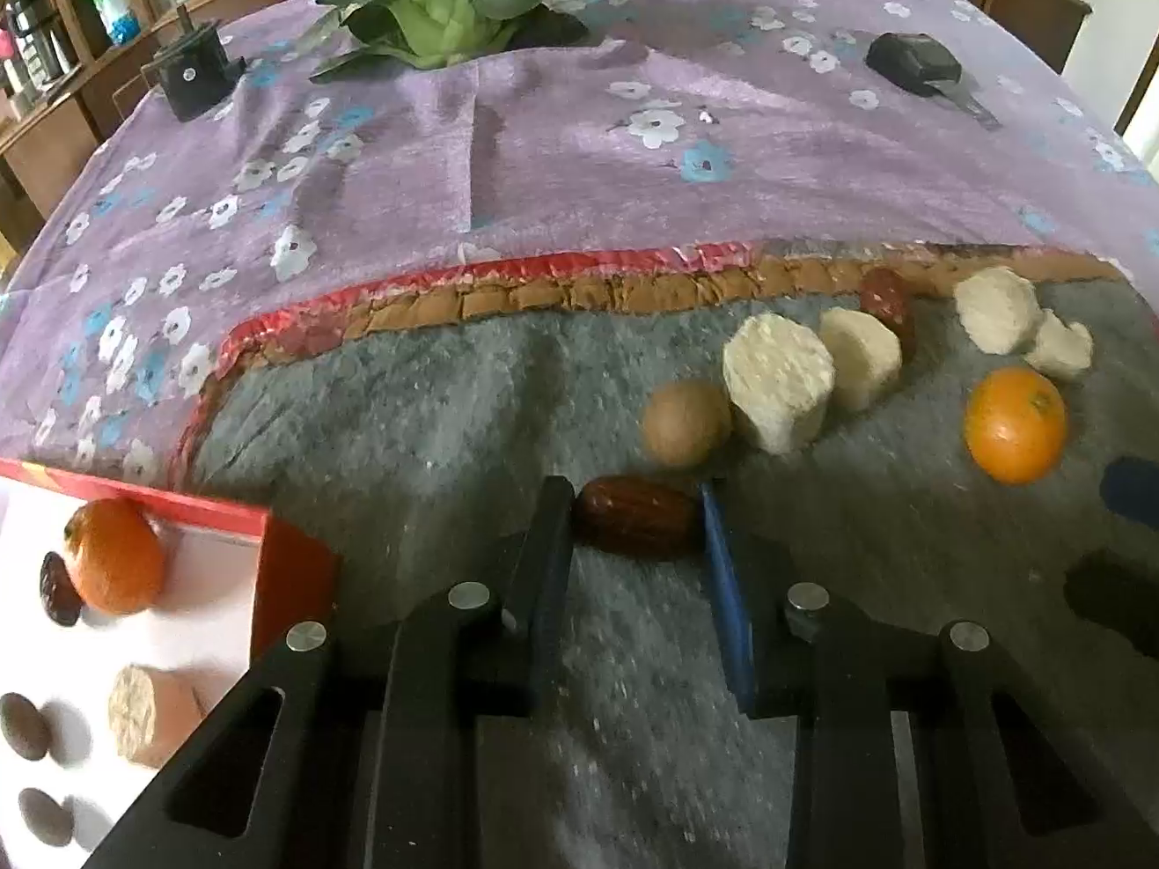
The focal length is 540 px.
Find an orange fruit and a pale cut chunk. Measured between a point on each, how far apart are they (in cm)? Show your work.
Orange fruit: at (1015, 417), depth ≈ 11.7 cm
Pale cut chunk: at (780, 374), depth ≈ 12.0 cm
Gap across the image ≈ 6.9 cm
Depth gap = 12.0 - 11.7 = 0.3 cm
Total distance = √(gap across the image² + depth gap²) = √(6.9² + 0.3²) = 6.9 cm
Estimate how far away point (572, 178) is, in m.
0.197
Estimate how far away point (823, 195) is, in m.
0.189
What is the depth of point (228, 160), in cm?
22.8
